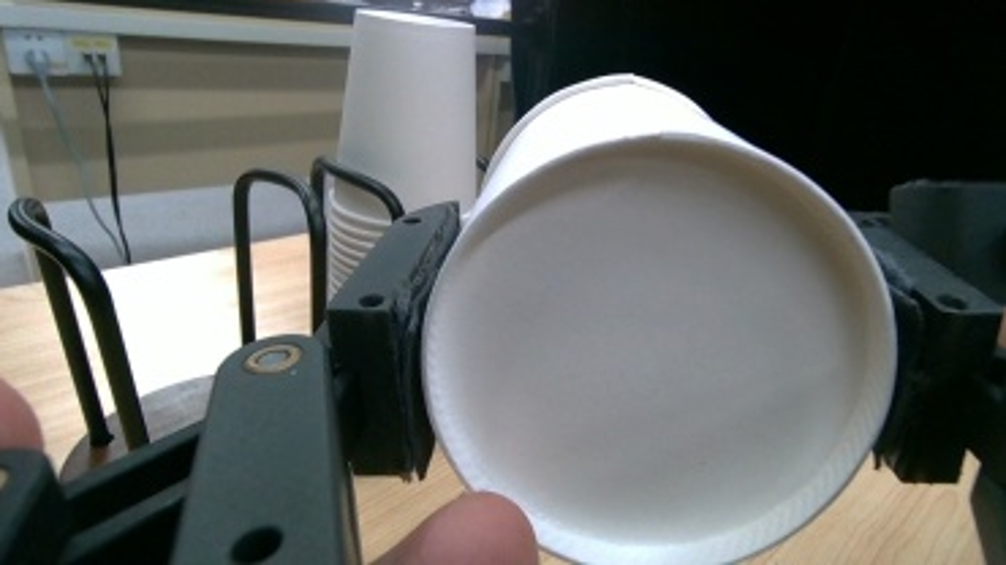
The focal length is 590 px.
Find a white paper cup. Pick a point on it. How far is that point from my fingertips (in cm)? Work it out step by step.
Where the fingertips would meet: at (624, 272), depth ~ 11.2 cm
White paper cup: at (662, 327), depth ~ 7.8 cm
Forward = object depth - fingertip depth = 7.8 - 11.2 = -3.4 cm
Right of the fingertips ~ 0.2 cm
Down from the fingertips ~ 0.5 cm
Straight-line distance = sqrt(forward**2 + right**2 + down**2) = sqrt((-3.4)**2 + 0.2**2 + 0.5**2) = 3.4 cm
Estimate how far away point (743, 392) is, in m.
0.079
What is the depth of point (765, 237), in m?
0.076
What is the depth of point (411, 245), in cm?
9.0
